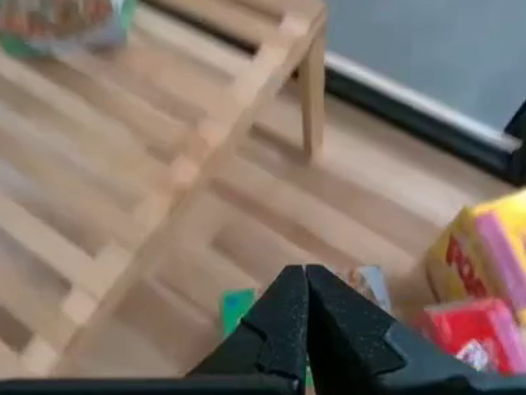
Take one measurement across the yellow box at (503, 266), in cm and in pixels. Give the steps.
Real size ≈ 6.7 cm
Edge pixels: (483, 204), (523, 323)
Size in the image = sqrt((523 - 483)^2 + (323 - 204)^2) = 126 px
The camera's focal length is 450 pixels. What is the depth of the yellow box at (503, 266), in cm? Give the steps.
Depth = focal length * real size / size in the image = 450 * 6.7 / 126 = 23.9 cm
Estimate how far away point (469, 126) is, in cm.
39.7
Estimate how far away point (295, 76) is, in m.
0.444
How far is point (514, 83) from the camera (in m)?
1.384
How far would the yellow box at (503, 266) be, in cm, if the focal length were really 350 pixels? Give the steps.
Depth = focal length * real size / size in the image = 350 * 6.7 / 126 = 18.6 cm
